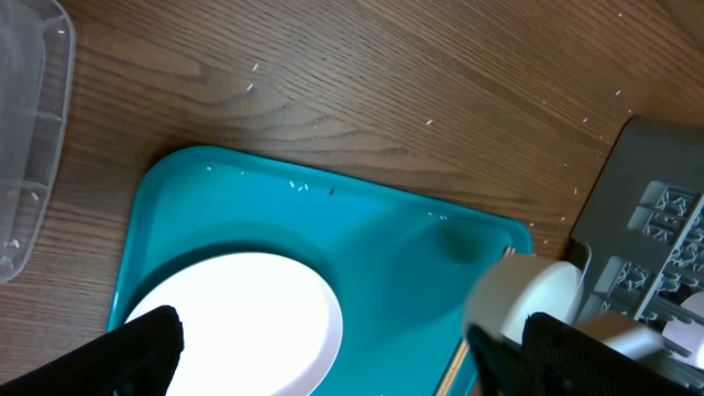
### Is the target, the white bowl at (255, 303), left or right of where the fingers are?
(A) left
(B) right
A

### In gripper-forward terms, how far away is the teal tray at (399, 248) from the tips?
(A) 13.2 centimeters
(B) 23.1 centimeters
B

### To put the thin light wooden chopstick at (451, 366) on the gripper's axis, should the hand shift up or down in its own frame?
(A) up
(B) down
B

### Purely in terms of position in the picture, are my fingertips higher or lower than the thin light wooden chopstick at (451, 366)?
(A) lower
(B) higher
B

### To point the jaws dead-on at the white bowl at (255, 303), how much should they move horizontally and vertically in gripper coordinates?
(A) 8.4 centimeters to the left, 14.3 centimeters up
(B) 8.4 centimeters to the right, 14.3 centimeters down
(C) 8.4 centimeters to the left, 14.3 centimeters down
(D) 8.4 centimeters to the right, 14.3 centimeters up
C

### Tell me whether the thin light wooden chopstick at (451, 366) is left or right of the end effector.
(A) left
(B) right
B

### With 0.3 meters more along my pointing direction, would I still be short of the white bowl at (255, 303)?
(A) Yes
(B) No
B

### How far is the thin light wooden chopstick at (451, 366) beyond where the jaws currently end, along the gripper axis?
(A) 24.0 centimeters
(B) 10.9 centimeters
A

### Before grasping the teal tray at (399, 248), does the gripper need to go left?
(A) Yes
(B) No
B

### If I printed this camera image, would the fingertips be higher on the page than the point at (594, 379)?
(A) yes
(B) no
A

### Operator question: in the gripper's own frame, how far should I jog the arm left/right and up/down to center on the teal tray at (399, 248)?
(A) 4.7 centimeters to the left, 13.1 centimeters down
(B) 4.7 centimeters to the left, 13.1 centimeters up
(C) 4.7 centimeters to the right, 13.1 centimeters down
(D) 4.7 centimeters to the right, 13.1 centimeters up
C

